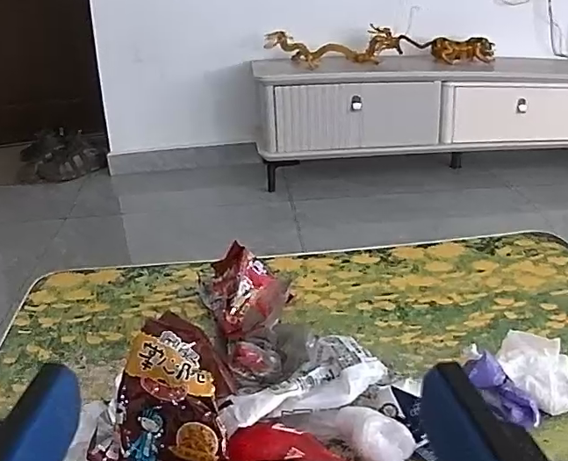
distance camera the point at <523, 166>
Answer in inches.
about 79.8 inches

I'd like the distance from the camera to the point at <397, 459>. Answer in inches.
about 11.6 inches

Does the point at <390, 430> or the point at <25, 52> sit farther from the camera?
the point at <25, 52>

Check which of the point at <12, 450> and the point at <461, 334> is farther from the camera.
the point at <461, 334>

Estimate the real-world distance between the point at <80, 46> and the point at <25, 52>. Answer in inches.
about 11.7 inches

